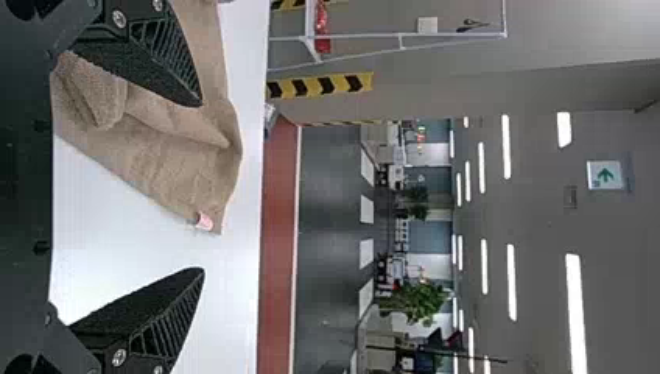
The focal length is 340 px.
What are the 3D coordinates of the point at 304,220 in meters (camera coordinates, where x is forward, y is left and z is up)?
(3.450, 0.313, -0.356)

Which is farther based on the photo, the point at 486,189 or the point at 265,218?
the point at 486,189

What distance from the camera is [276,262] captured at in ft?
9.080

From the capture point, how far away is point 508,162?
6.039 meters

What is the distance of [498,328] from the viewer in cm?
671.6

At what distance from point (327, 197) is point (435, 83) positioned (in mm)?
2412

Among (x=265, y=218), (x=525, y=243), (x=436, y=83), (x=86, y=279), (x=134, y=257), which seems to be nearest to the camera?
(x=86, y=279)

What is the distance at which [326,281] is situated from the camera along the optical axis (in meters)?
4.208

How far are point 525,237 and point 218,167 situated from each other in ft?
18.468

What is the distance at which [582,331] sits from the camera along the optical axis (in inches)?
130.21

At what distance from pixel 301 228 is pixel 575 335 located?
3.003 meters

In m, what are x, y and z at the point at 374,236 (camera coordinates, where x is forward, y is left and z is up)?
(8.575, -0.995, -1.279)

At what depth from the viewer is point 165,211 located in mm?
407

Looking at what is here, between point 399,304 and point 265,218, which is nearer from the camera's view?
point 265,218

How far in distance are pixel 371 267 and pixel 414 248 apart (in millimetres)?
4319

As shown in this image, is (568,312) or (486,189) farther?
(486,189)

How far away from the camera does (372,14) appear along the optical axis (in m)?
2.262

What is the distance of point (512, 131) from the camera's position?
5.852 m

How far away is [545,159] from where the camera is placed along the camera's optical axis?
4.323 meters

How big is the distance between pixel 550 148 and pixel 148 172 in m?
4.786

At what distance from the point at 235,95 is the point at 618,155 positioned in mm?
3308

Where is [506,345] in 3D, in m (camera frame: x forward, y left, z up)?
(6.100, -3.123, -2.904)

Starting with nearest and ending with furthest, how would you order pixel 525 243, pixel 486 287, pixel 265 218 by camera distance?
pixel 265 218 < pixel 525 243 < pixel 486 287
